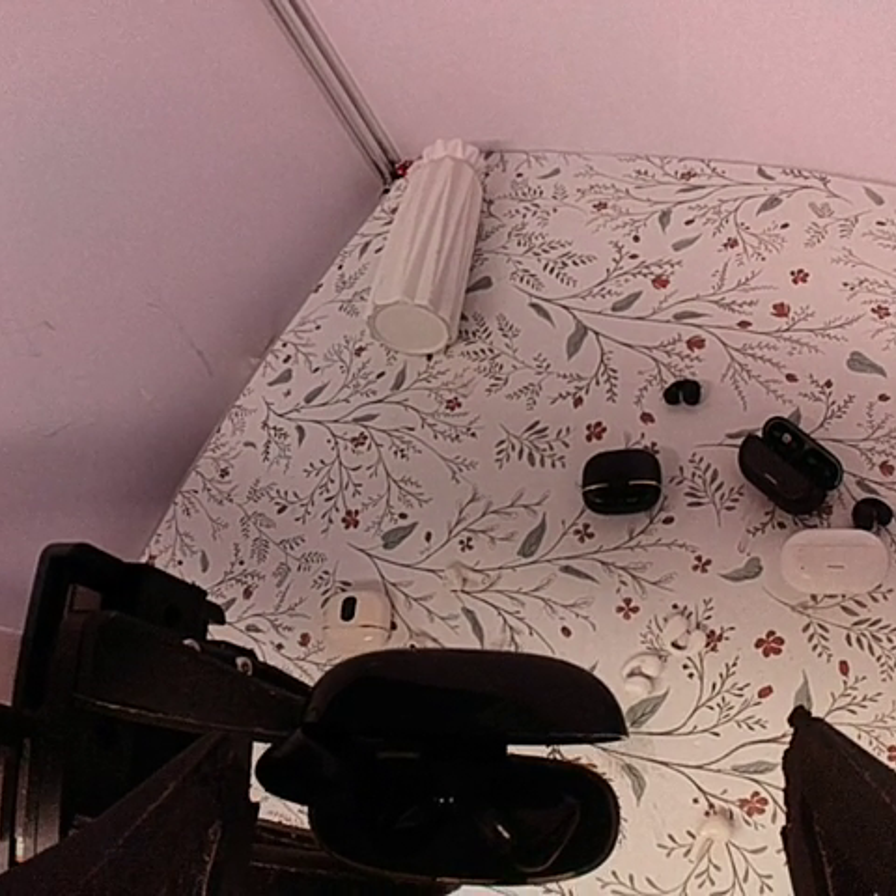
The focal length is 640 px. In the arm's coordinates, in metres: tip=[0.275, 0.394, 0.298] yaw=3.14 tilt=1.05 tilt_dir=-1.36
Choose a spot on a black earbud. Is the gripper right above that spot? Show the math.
Black earbud: pixel (870, 512)
Going straight down, the gripper lands at: (519, 770)
Offset right in the picture ≈ 0.137 m
Offset up in the picture ≈ 0.144 m
Picture right, in the arm's axes = (cos(yaw), sin(yaw)) = (cos(3.14), sin(3.14)) = (-1.000, 0.002)
Picture up, in the arm's axes = (-sin(yaw), cos(yaw)) = (-0.002, -1.000)
Move = offset right · picture right + offset up · picture up = 0.137 · (-1.000, 0.002) + 0.144 · (-0.002, -1.000) = (-0.137, -0.144) m
Goal = tip + move = (0.275, 0.394) + (-0.137, -0.144) = (0.138, 0.250) m
Distance to move = √((-0.137)² + (-0.144)²) = 0.199 m
Lined up (within 0.02 m)? 0.199 ≥ 0.02, so no
